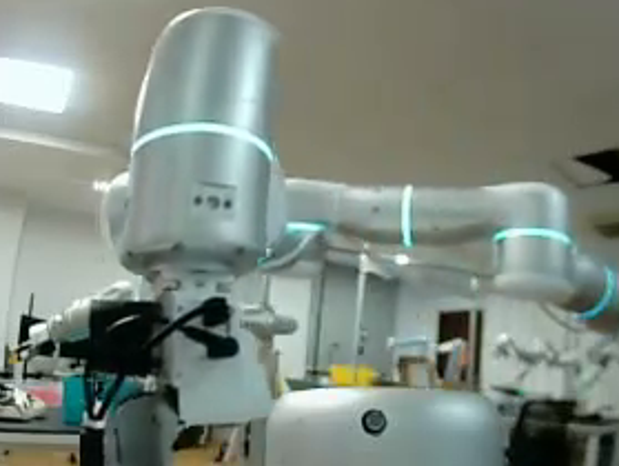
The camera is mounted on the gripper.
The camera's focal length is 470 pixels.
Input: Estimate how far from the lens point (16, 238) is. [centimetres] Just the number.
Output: 405.2
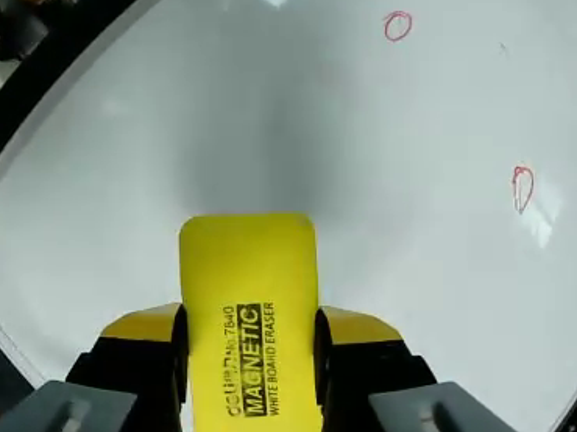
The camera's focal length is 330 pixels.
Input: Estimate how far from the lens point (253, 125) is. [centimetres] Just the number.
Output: 19.0
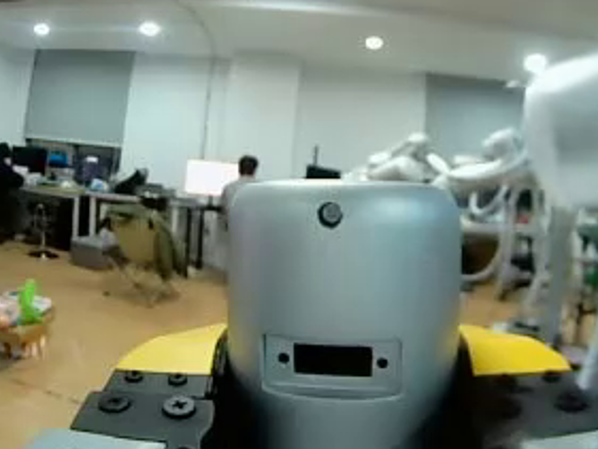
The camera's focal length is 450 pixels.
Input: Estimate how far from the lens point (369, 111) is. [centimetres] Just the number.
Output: 466.1
